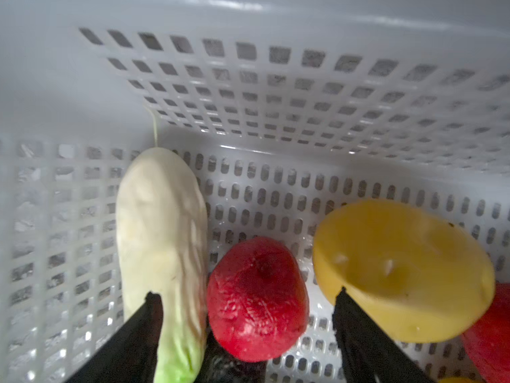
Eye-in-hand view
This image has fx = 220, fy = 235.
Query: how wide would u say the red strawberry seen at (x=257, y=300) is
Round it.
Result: 2 inches
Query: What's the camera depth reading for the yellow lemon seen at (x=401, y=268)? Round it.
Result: 4 inches
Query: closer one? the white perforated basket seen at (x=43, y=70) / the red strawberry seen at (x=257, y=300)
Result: the white perforated basket
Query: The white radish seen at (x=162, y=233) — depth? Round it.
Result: 5 inches
